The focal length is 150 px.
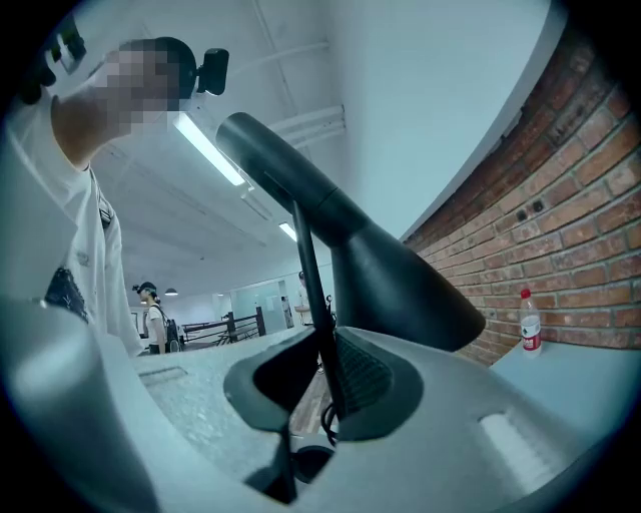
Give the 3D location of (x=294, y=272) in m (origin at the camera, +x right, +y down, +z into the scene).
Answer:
(-0.934, 0.621, 4.922)

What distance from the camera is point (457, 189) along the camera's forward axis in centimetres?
51.9

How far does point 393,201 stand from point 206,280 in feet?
21.917

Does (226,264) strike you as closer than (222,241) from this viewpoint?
No

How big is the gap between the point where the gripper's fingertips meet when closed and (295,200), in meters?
0.099

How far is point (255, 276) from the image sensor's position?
513.2 cm

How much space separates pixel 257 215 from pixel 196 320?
4.897 meters

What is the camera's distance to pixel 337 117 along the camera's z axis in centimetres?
124.3

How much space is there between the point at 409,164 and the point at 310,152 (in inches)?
68.64

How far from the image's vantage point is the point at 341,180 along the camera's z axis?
8.764 feet

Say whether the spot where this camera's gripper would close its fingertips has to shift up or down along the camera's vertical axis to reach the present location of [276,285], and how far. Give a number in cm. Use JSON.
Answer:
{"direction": "down", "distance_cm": 119.3}

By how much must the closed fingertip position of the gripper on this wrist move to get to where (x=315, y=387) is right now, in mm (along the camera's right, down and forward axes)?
(-88, 1717, 1505)

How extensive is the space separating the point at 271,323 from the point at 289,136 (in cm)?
597.3

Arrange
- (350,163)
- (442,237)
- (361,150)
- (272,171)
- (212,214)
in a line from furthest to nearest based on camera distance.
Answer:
(212,214) > (350,163) > (361,150) > (442,237) > (272,171)

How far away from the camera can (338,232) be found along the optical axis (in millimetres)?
127

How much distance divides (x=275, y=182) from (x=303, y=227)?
4.6 cm

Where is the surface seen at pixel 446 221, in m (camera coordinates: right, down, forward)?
(0.657, -0.167, 0.670)

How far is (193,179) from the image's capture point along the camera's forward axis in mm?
2008

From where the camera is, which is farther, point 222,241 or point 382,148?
point 222,241

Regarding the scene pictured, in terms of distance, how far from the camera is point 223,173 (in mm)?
1587

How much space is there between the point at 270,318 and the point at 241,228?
3.653 m

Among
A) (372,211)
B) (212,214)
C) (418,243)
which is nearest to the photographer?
(418,243)

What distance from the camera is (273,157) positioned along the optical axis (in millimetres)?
113

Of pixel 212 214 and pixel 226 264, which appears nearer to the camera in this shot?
pixel 212 214

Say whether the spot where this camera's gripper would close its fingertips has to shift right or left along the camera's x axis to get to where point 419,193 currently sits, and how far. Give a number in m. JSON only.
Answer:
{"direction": "right", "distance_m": 0.488}

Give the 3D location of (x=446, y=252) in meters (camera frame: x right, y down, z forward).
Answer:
(0.713, -0.001, 0.736)

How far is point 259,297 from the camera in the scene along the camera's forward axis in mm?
5670
